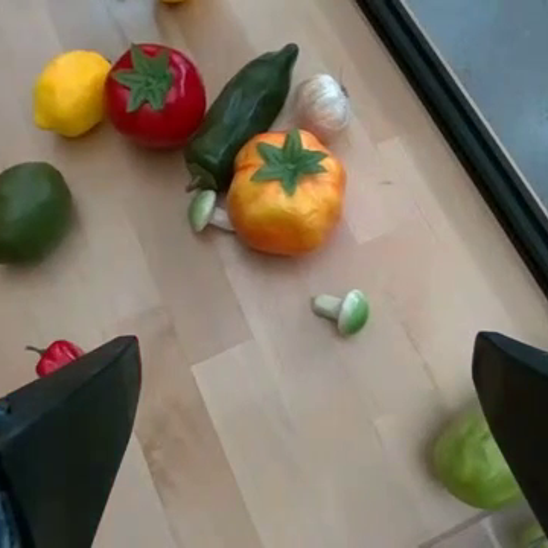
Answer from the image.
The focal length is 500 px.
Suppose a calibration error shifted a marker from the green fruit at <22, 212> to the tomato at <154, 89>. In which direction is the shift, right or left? Right.
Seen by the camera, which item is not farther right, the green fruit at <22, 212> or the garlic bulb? The green fruit.
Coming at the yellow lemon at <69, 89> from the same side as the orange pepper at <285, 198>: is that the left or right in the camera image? Right.
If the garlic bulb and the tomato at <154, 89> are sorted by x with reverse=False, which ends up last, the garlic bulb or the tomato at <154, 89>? The garlic bulb.
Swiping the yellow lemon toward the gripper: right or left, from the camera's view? Right.
